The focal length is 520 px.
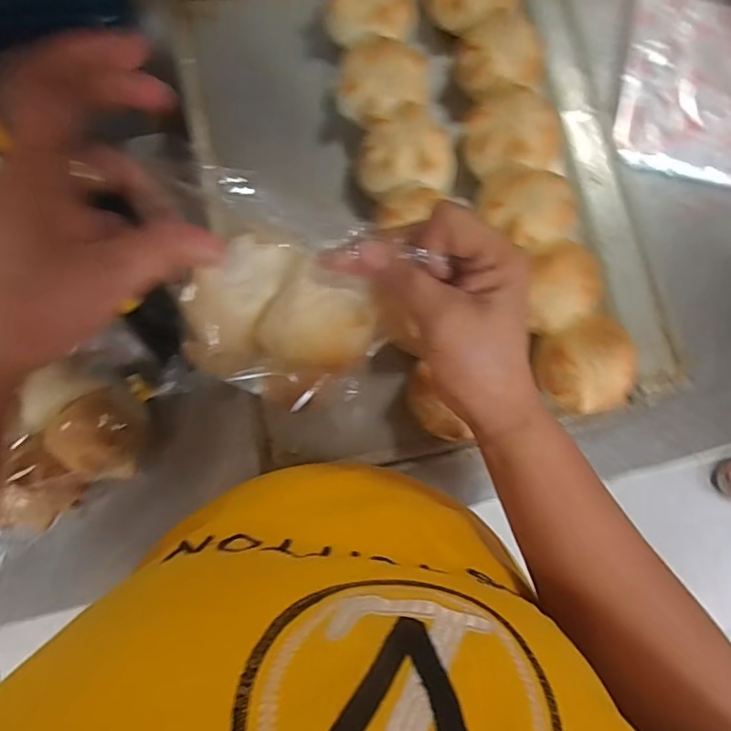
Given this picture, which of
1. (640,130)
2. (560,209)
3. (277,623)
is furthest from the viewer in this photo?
(640,130)

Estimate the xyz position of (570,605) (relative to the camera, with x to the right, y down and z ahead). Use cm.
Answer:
(10.0, 11.7, 25.4)

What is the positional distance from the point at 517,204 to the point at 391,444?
0.223 m

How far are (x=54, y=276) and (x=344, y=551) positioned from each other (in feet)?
0.577

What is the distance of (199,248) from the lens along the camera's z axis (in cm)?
24.3

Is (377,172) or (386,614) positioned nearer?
(386,614)

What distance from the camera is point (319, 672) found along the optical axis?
173mm

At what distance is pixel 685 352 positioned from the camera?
0.470m

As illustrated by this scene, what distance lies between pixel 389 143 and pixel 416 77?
67 mm

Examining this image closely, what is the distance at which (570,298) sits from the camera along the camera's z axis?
42.1cm

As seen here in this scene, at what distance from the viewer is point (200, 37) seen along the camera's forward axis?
47.0cm

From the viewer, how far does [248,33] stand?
18.63 inches

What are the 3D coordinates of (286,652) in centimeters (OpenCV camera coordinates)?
(-2.7, 9.9, 17.9)

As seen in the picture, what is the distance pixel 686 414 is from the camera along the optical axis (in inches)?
19.15

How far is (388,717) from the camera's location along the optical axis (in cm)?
16.1

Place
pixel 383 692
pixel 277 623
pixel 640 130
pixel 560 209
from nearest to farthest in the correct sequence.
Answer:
pixel 383 692, pixel 277 623, pixel 560 209, pixel 640 130

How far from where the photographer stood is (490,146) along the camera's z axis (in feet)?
1.412

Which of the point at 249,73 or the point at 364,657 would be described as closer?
the point at 364,657

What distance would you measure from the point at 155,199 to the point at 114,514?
367mm

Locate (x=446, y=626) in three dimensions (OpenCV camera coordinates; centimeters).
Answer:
(3.0, 9.7, 19.3)

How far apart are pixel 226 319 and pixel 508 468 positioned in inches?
6.95

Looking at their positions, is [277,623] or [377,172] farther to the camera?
[377,172]

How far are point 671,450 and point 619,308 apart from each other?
149 millimetres
